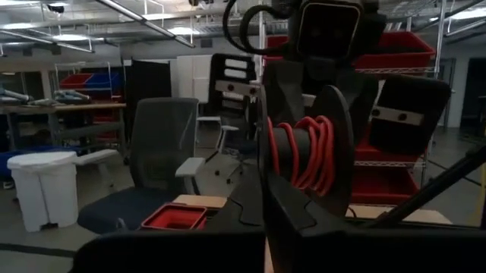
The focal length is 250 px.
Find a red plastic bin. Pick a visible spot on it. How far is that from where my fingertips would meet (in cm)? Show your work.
Where the fingertips would meet: at (267, 181), depth: about 11.0 cm
Red plastic bin: at (176, 216), depth: about 59.4 cm
Ahead = object depth - fingertip depth = 59.4 - 11.0 = 48.4 cm
Right of the fingertips: about -17.5 cm
Down from the fingertips: about 17.0 cm
Distance = sqrt(ahead^2 + right^2 + down^2) = sqrt(48.4^2 + (-17.5)^2 + 17.0^2) = 54.2 cm
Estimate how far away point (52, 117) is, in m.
2.860
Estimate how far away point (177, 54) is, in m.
5.037
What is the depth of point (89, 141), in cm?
369.3
